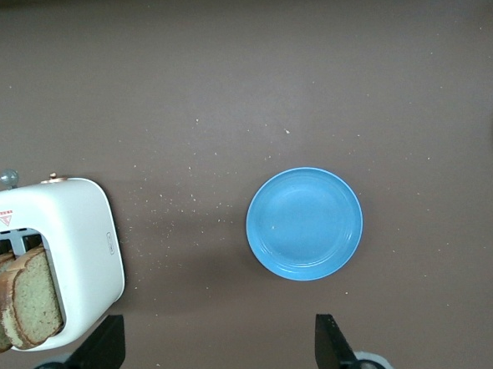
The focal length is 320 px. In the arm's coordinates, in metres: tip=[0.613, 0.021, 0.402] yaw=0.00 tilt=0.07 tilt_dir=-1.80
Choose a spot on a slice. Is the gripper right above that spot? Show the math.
Slice: pixel (27, 304)
Spot straight below the gripper: (239, 197)
Gap right in the image: about -0.244 m
Gap up in the image: about -0.089 m
Image right, in the arm's axes = (cos(yaw), sin(yaw)) = (cos(0.00), sin(0.00)) = (1.000, 0.000)
Image up, in the arm's axes = (-sin(yaw), cos(yaw)) = (0.000, 1.000)
Move = gap right * image right + gap up * image up = -0.244 * (1.000, 0.000) + (-0.089) * (0.000, 1.000) = (-0.244, -0.089) m
New position = tip + move = (0.613, 0.021) + (-0.244, -0.089) = (0.369, -0.068) m
Distance to move = sqrt((-0.244)^2 + (-0.089)^2) = 0.260 m
Lined up (within 0.02 m)? 0.260 >= 0.02, so no
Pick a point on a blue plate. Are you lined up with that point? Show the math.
Blue plate: pixel (304, 219)
Spot straight below the gripper: (239, 197)
Gap right in the image: about 0.113 m
Gap up in the image: about -0.040 m
Image right, in the arm's axes = (cos(yaw), sin(yaw)) = (cos(0.00), sin(0.00)) = (1.000, 0.000)
Image up, in the arm's axes = (-sin(yaw), cos(yaw)) = (0.000, 1.000)
Move = gap right * image right + gap up * image up = 0.113 * (1.000, 0.000) + (-0.040) * (0.000, 1.000) = (0.113, -0.040) m
New position = tip + move = (0.613, 0.021) + (0.113, -0.040) = (0.726, -0.019) m
Distance to move = sqrt(0.113^2 + (-0.040)^2) = 0.120 m
Lined up (within 0.02 m)? 0.120 >= 0.02, so no
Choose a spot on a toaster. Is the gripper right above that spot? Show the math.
Toaster: pixel (63, 214)
Spot straight below the gripper: (239, 197)
Gap right in the image: about -0.229 m
Gap up in the image: about 0.005 m (measured in the arm's xy plane; from this camera angle, the point appears below the landing spot)
Image right, in the arm's axes = (cos(yaw), sin(yaw)) = (cos(0.00), sin(0.00)) = (1.000, 0.000)
Image up, in the arm's axes = (-sin(yaw), cos(yaw)) = (0.000, 1.000)
Move = gap right * image right + gap up * image up = -0.229 * (1.000, 0.000) + 0.005 * (0.000, 1.000) = (-0.229, 0.005) m
New position = tip + move = (0.613, 0.021) + (-0.229, 0.005) = (0.384, 0.026) m
Distance to move = sqrt((-0.229)^2 + 0.005^2) = 0.229 m
Lined up (within 0.02 m)? 0.229 >= 0.02, so no
